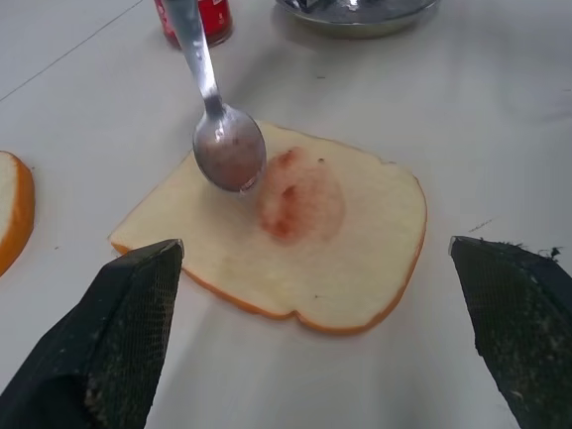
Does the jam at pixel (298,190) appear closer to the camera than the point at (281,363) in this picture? No
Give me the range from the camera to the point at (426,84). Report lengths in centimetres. ~26.6 centimetres
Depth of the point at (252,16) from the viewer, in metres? ~0.351 metres
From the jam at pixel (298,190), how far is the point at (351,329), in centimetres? ~7.7 centimetres
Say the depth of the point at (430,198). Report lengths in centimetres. ~20.3 centimetres
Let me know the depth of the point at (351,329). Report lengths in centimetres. ~15.6 centimetres
